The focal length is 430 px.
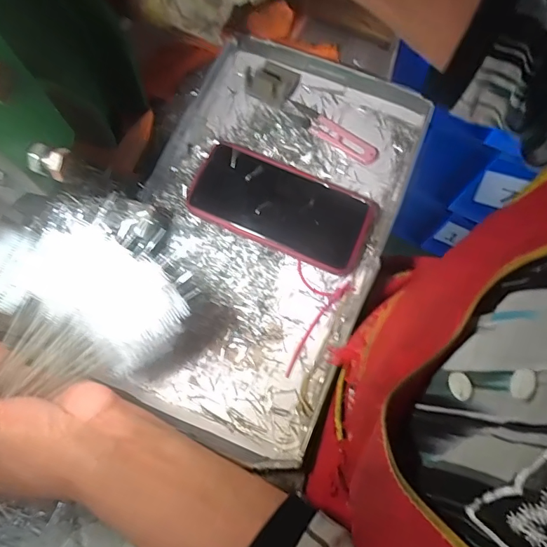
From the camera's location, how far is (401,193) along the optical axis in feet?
1.344

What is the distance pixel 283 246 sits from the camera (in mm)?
381

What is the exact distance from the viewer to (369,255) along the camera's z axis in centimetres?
39.5

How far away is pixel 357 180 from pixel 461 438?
273 millimetres

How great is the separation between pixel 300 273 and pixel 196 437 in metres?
0.162

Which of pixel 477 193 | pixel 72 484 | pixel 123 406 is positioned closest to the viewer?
pixel 72 484

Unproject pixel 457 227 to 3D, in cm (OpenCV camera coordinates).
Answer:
(41.4, -10.3, 97.1)

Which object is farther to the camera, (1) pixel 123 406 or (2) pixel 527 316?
(1) pixel 123 406

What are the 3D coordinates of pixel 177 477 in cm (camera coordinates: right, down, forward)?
(-5.3, 11.1, 23.5)

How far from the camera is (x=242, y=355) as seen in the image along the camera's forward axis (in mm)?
366

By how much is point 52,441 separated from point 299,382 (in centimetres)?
19.5

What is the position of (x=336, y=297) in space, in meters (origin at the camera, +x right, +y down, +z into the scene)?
(0.056, 0.021, 0.383)

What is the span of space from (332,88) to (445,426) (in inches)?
13.70

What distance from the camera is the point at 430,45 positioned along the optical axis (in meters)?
0.302

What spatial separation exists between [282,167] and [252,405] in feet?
0.702

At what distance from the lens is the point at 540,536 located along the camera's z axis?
5.18 inches

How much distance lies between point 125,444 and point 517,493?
0.187 meters

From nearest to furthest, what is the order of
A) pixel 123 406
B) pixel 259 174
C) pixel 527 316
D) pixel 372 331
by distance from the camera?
pixel 527 316, pixel 123 406, pixel 372 331, pixel 259 174

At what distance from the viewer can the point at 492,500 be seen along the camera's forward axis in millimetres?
143

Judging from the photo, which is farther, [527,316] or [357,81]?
[357,81]

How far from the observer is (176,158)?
40.2 centimetres

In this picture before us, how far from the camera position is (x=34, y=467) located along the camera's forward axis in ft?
0.716

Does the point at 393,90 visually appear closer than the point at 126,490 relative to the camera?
No
